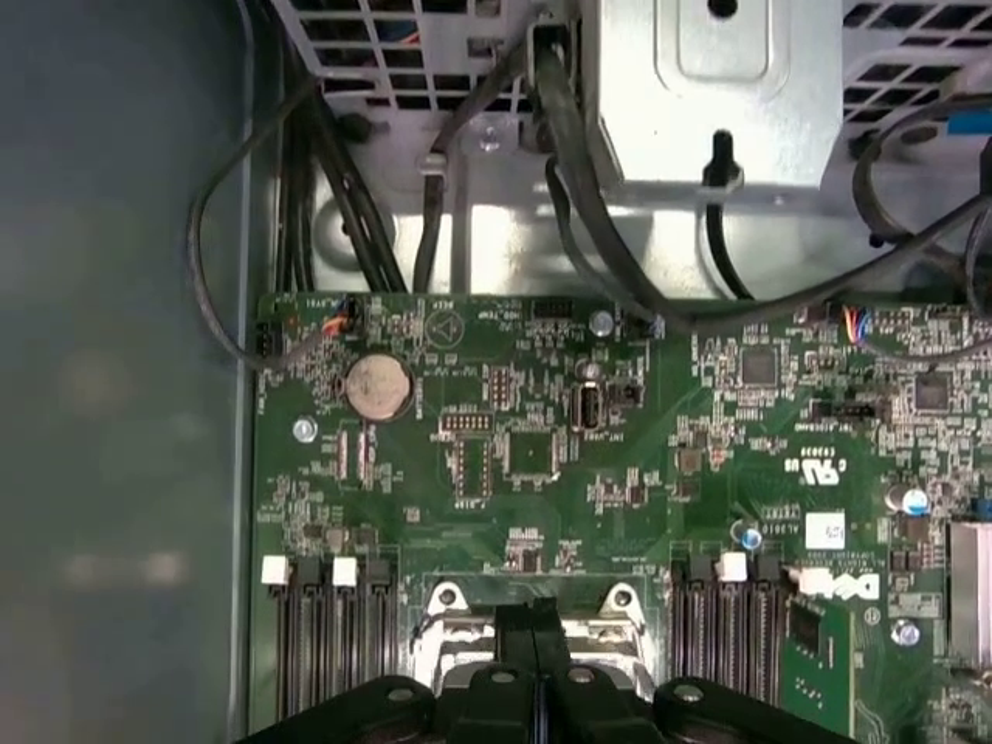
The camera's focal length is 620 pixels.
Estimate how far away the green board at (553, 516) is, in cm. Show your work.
True span ≈ 22.5 cm
Opposite edges: (253, 510), (945, 525)
Span in the image = √((945 − 253)² + (525 − 510)²) = 692 px
Distance from the camera = focal length × true span / span in the image = 620 × 22.5 / 692 = 20.2 cm
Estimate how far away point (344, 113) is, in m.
0.207
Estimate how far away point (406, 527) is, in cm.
19.6
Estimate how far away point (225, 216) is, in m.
0.176
